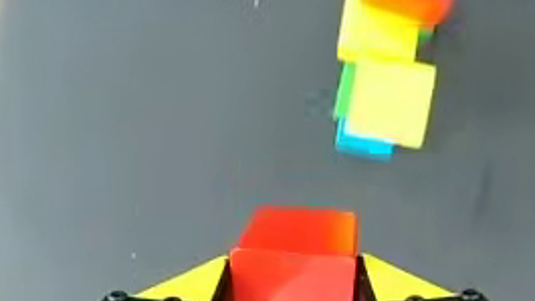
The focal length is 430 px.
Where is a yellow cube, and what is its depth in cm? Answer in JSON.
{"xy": [388, 110], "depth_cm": 15.8}
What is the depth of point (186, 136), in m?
0.258
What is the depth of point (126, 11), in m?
0.264
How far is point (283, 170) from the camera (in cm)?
25.2
